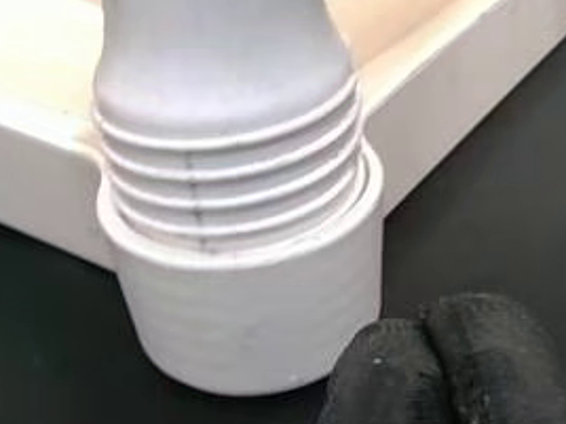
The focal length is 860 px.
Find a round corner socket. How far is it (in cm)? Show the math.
Pixel: (237, 323)
Edge pixels: (125, 294), (381, 259)
Apparent size = sqrt((381 - 125)^2 + (294 - 259)^2) = 258 px
Physical size ≈ 4.8 cm
Distance = focal length * physical size / apparent size = 860 * 4.8 / 258 = 16.0 cm
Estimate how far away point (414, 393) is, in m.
0.072
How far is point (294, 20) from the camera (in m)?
0.133
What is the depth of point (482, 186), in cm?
23.6
